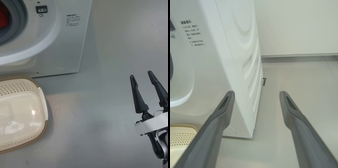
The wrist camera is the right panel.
1. Can you tell me which is farther away, point (263, 134) or the white panel at (308, 25)?
The white panel at (308, 25), I'd say.
2. Please verify whether the lens is less than 58 cm from point (286, 53). Yes or no?
No.
3. I want to know how far the white panel at (308, 25) is from point (224, 34).
About 66.9 cm, straight-line.
4. Check the photo: how much farther is point (316, 103) than point (224, 34)?
Looks like 33.9 cm.
